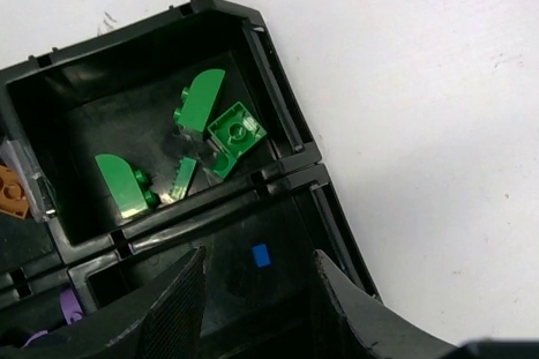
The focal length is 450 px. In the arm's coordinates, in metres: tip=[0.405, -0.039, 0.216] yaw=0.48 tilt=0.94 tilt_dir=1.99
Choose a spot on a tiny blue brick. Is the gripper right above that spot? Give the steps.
Tiny blue brick: at (261, 256)
Where the gripper would land: (248, 239)
Gap right in the image ≈ 0.010 m
Gap up in the image ≈ -0.013 m
Image right, in the arm's axes = (cos(yaw), sin(yaw)) = (cos(0.48), sin(0.48)) = (0.887, 0.462)
Image up, in the arm's axes = (-sin(yaw), cos(yaw)) = (-0.462, 0.887)
Move = gap right × image right + gap up × image up = 0.010 × (0.887, 0.462) + (-0.013) × (-0.462, 0.887) = (0.015, -0.007) m
Target = tip + move = (0.405, -0.039) + (0.015, -0.007) = (0.420, -0.046) m
Distance to move = √(0.015² + (-0.007)²) = 0.017 m
Lined up (within 0.02 m)? 0.017 < 0.02, so yes
